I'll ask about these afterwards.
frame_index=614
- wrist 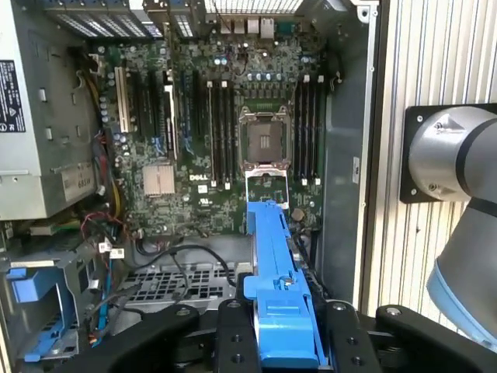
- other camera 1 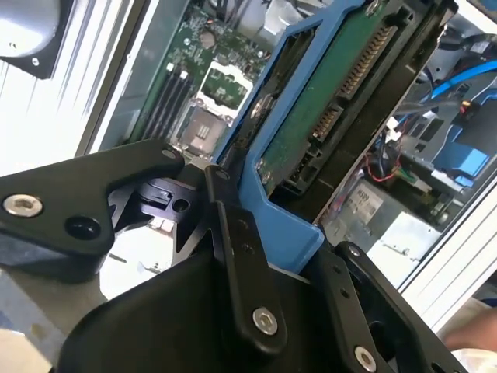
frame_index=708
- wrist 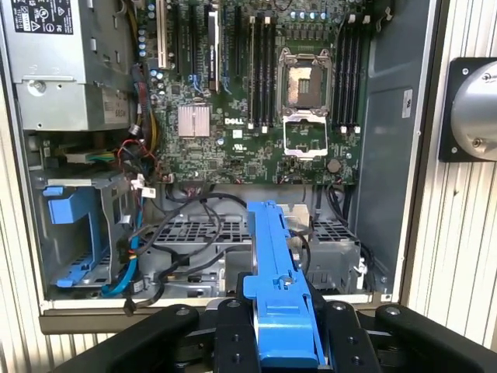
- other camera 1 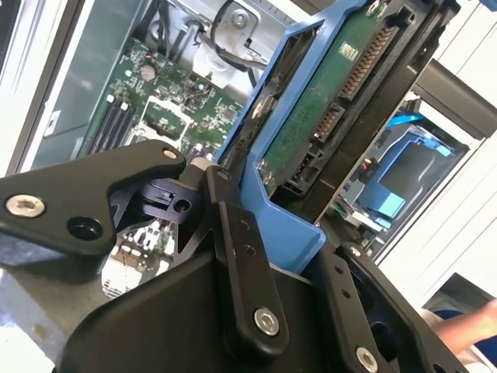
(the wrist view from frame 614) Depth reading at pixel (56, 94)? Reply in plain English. Around 33.4 centimeters.
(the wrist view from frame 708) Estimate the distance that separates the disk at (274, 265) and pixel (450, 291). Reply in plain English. Somewhere around 59.2 centimeters.
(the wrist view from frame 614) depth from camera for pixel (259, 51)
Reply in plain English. I'd say 42.8 centimeters.
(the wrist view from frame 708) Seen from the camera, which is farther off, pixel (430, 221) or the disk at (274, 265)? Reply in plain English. I think pixel (430, 221).
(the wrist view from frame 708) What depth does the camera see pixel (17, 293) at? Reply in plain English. I'd estimate 53.0 centimeters.
